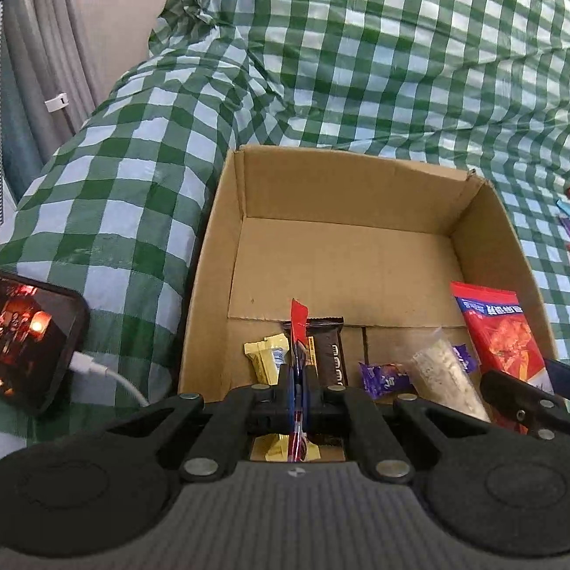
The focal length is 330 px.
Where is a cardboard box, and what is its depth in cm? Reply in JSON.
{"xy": [367, 240], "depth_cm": 37.1}
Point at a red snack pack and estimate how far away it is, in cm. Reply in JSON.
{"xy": [499, 329], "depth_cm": 16.6}
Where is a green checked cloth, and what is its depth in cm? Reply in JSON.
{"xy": [528, 94], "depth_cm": 41.3}
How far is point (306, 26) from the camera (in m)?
0.394
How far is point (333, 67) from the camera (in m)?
0.445
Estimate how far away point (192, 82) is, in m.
0.314
